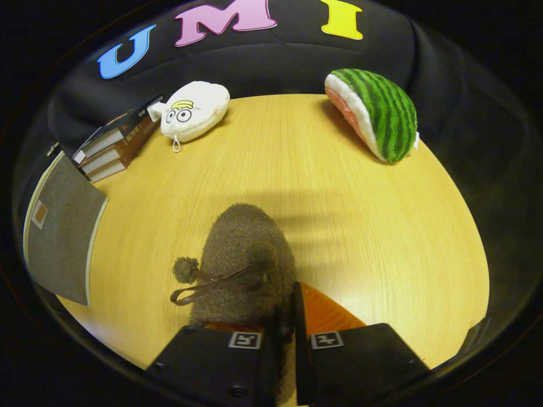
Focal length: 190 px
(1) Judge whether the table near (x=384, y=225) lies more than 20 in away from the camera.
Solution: No
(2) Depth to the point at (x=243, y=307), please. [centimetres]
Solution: Approximately 9.8 cm
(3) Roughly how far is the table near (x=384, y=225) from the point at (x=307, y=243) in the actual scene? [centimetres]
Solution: Approximately 9.9 cm
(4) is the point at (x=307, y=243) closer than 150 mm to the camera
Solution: No
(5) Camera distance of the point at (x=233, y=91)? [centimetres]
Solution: Approximately 56.8 cm
